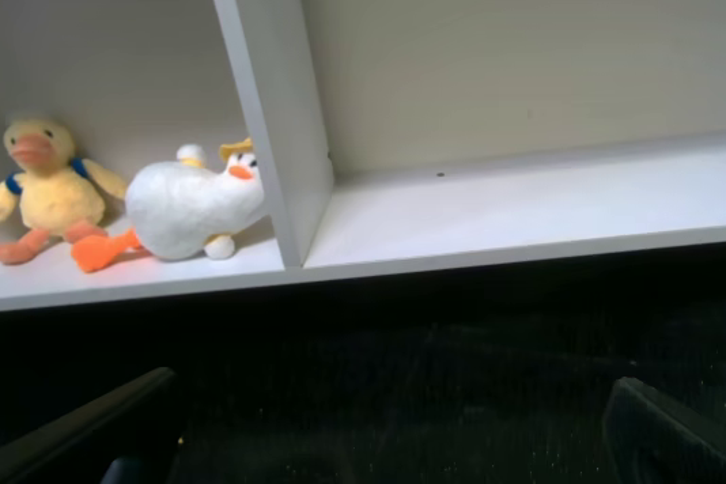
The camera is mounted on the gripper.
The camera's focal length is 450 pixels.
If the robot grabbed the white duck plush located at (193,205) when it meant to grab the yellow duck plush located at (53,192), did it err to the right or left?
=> Right.
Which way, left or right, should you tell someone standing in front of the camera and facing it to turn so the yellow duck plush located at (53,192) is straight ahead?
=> Right.
